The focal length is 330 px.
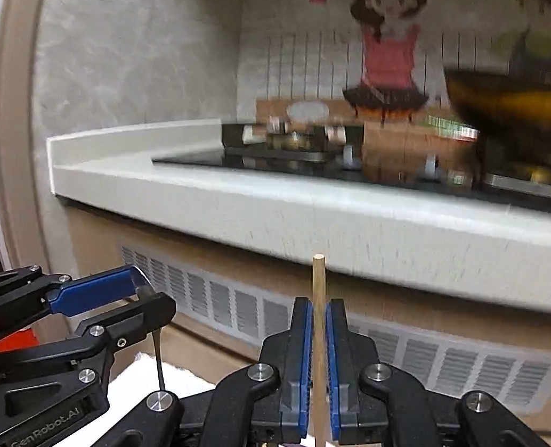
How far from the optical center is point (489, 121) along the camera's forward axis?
35.6 centimetres

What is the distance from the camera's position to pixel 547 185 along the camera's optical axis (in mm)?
316

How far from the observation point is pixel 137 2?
1.881ft

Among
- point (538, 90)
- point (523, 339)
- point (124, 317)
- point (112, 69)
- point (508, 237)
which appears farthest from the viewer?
point (112, 69)

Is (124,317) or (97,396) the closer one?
(97,396)

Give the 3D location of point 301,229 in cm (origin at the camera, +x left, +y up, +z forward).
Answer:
(-2.1, -0.4, 26.1)

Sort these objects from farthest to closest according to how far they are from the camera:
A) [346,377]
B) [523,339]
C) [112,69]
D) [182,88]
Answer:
[182,88] > [112,69] > [523,339] > [346,377]

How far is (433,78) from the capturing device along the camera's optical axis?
66.0 cm

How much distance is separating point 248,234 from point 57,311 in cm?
17.9

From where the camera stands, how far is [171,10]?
0.66 metres

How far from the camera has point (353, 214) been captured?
234 mm

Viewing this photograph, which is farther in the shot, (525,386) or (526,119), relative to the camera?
(526,119)

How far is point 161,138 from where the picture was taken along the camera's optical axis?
0.73 meters

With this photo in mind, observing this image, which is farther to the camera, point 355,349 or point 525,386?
point 525,386

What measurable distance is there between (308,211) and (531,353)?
0.23 m

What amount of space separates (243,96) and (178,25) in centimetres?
31.6

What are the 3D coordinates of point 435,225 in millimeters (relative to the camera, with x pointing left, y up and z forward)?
(-108, -1, 204)

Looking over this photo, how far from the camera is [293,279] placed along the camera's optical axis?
1.017ft

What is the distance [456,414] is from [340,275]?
225 millimetres

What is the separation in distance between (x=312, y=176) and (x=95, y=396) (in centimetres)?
29.2

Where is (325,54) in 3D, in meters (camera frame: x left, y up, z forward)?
(-0.122, 0.449, 0.782)

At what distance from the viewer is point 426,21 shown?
0.62 meters

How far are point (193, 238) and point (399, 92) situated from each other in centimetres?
62.1
